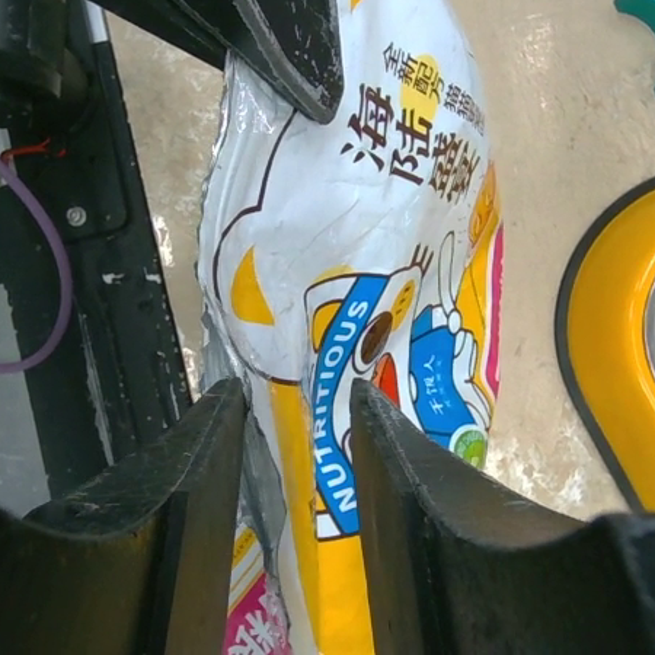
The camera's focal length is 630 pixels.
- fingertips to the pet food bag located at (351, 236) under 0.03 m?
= No.
